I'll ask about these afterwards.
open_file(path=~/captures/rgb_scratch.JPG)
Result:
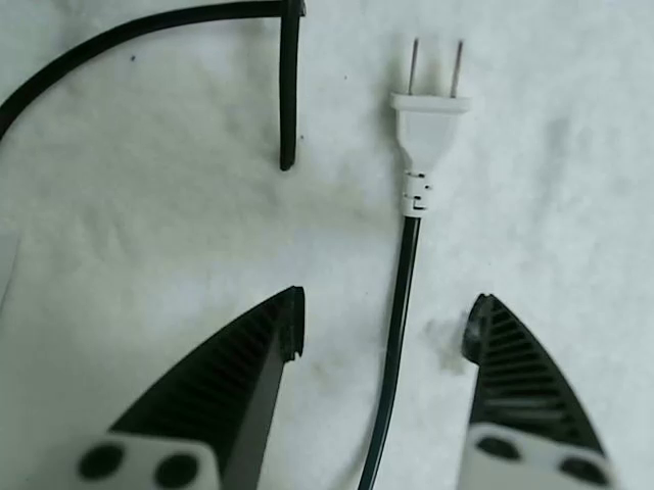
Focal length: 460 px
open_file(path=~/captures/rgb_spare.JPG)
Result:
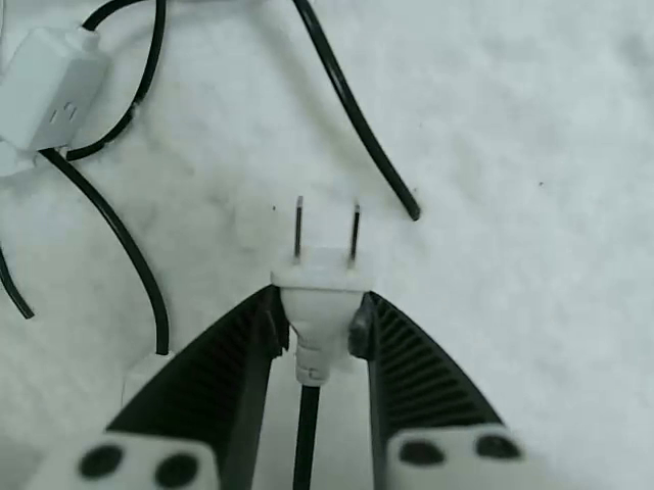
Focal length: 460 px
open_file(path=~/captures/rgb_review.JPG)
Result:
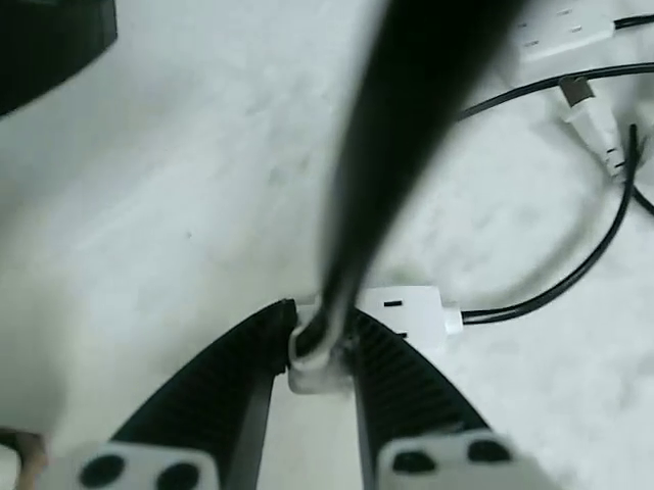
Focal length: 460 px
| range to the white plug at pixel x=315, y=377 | 5.1 inches |
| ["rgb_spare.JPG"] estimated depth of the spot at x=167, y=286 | 8.5 inches |
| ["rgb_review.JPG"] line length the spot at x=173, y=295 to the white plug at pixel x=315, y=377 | 3.8 inches |
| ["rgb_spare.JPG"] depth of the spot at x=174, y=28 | 7.3 inches |
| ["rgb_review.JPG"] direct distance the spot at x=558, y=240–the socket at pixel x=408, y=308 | 3.0 inches |
